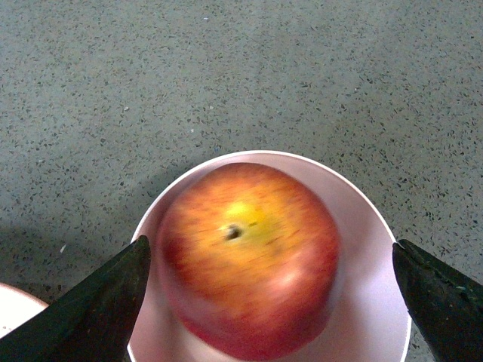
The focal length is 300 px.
how far do my fingers have to go to hit the apple, each way
left by 0.3 inches, up by 0.2 inches, back by 0.2 inches
Need to know: does aligning with the bowl at x=363, y=324 require a leftward move of the jaws? Answer yes or no.
no
What is the distance between the camera and the bowl at x=363, y=324?
about 4.6 inches
